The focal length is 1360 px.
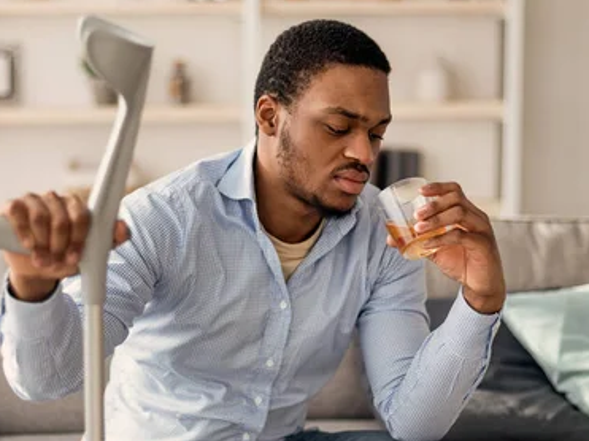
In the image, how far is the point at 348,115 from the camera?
2.04 m

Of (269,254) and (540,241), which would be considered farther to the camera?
(540,241)

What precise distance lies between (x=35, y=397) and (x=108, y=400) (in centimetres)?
44

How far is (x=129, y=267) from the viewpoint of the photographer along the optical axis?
6.42ft

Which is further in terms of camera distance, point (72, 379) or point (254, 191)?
point (254, 191)

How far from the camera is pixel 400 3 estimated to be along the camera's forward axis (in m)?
4.95

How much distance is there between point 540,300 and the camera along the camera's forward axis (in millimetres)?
2719

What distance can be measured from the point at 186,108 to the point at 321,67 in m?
2.83

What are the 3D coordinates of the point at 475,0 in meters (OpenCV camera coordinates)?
(0.66, -0.81, 5.03)

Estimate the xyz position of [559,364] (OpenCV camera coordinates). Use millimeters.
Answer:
(507, 275, 2632)

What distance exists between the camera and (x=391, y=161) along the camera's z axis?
5097 millimetres

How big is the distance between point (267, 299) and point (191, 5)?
287 cm

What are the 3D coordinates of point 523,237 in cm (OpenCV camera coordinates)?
(47, 3, 285)

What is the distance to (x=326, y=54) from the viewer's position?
2.09 metres

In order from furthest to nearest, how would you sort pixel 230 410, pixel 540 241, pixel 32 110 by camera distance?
pixel 32 110, pixel 540 241, pixel 230 410

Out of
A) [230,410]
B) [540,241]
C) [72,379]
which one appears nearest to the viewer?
[72,379]

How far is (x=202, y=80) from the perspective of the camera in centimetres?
510

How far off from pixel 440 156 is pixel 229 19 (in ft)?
3.15

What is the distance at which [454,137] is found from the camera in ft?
17.2

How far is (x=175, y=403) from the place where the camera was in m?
2.07

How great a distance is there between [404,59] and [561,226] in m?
2.40

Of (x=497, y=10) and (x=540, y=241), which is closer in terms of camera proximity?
(x=540, y=241)

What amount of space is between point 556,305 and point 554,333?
2.9 inches
